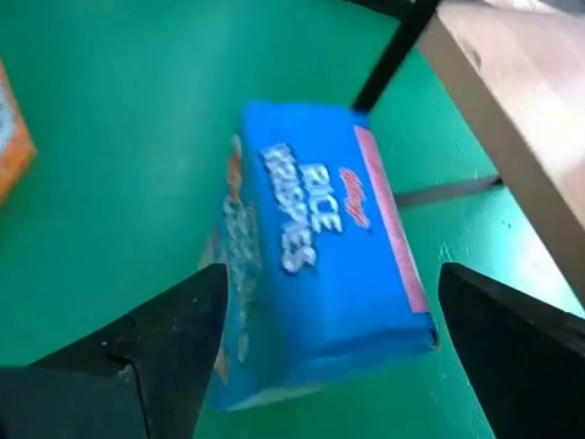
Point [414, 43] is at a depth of 5.1 inches.
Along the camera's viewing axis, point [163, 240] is 8.4 inches out.
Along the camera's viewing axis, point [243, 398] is 4.6 inches out.
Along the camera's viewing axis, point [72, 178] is 8.5 inches out.
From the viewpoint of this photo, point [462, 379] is 8.9 inches away.
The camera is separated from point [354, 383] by 8.1 inches.
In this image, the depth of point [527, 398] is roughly 2.8 inches.
